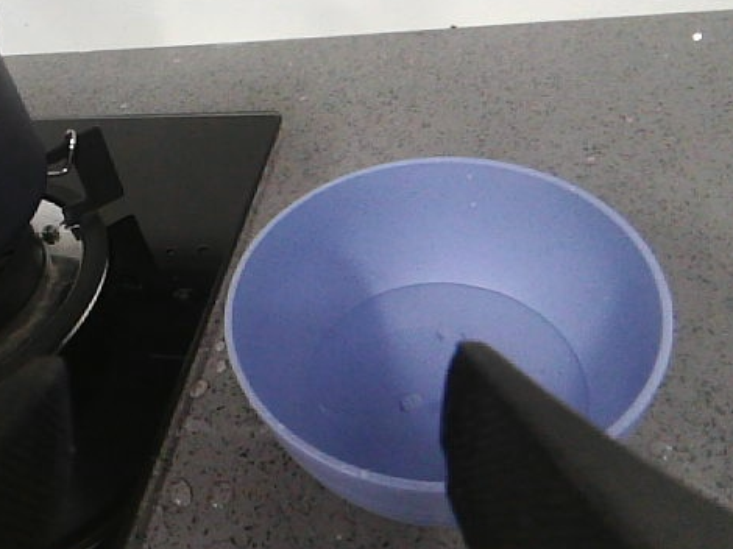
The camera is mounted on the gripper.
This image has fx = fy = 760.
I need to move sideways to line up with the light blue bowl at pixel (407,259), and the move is 6.8 cm to the right.
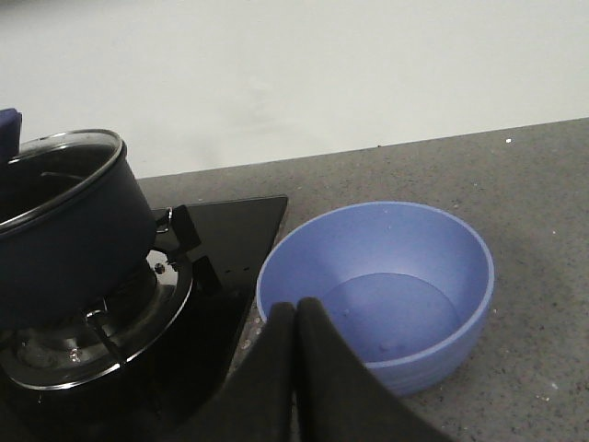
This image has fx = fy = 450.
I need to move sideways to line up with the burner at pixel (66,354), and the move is 18.8 cm to the left.
